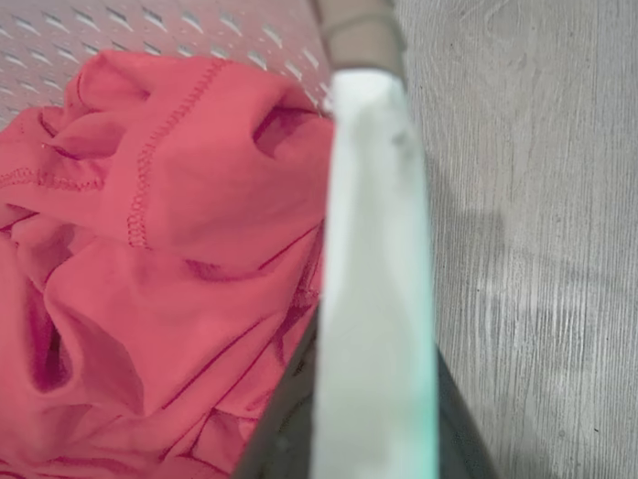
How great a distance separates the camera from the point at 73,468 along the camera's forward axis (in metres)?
0.167

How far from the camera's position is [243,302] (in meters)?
0.141

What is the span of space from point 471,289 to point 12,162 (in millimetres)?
289

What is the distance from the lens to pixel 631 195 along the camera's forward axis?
0.318 metres

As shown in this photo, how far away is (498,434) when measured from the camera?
323 millimetres

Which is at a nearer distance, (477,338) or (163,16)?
(163,16)

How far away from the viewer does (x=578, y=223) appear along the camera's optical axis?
325 mm

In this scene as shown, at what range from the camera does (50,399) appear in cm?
15.2

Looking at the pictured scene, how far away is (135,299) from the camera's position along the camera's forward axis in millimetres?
143

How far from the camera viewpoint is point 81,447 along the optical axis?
165 millimetres

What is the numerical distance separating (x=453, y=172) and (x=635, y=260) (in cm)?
15.0

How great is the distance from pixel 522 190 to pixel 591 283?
0.086m

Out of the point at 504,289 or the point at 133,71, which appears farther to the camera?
the point at 504,289

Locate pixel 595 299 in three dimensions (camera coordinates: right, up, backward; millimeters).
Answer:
(204, -44, -318)

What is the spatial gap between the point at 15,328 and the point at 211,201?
0.296 feet

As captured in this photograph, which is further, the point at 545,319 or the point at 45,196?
the point at 545,319

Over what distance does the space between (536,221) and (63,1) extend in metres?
0.315

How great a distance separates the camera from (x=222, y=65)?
0.129m

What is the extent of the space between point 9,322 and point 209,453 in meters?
0.081

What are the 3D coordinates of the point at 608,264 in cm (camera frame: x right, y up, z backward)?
(21.5, -1.9, -31.9)

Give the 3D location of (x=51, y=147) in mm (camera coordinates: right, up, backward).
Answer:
(-89, 31, -157)
